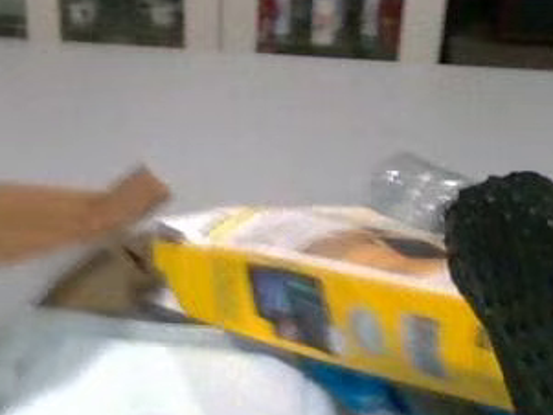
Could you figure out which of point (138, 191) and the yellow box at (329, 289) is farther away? I'd go with point (138, 191).
